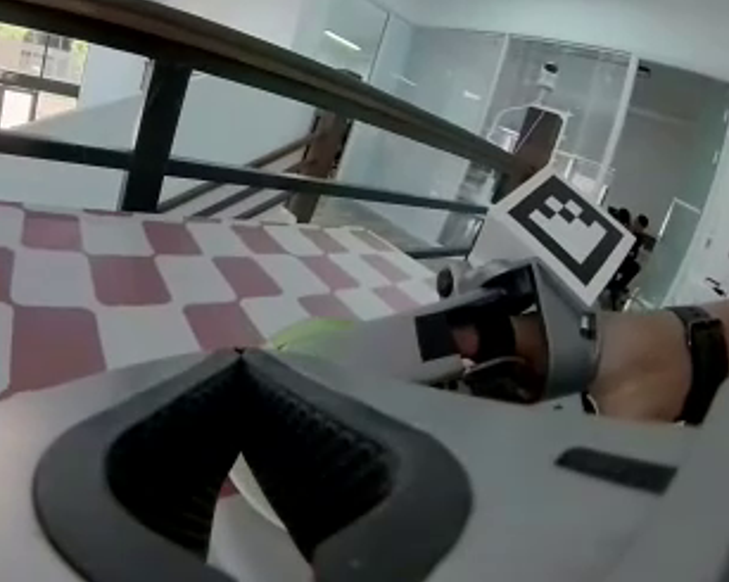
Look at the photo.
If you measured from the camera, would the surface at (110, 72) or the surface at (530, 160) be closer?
the surface at (530, 160)
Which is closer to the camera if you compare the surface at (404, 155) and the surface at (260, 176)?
the surface at (260, 176)
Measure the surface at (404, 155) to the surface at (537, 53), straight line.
roughly 1.70 metres
